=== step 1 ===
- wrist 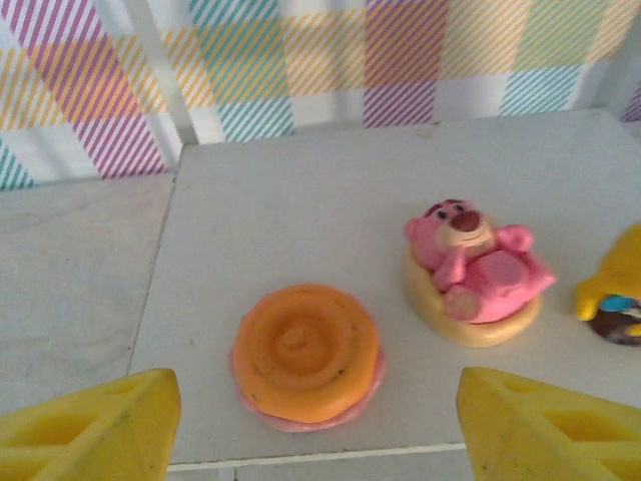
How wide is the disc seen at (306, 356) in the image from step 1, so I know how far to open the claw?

about 58 mm

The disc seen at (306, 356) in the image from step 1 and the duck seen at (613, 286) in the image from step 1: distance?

about 119 mm

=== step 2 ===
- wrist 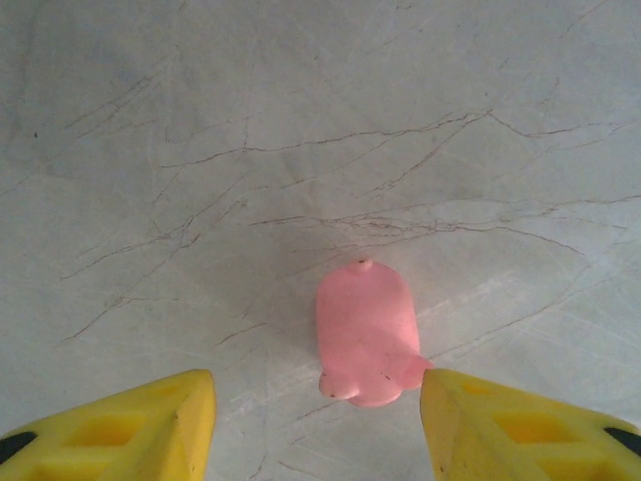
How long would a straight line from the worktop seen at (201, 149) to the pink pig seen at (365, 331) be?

about 75 mm

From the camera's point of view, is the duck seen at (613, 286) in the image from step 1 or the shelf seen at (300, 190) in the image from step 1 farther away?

the shelf

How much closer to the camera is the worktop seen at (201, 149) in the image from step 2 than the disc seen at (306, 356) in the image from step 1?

27 mm

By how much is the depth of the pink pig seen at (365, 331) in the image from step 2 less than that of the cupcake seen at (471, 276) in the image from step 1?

34 mm

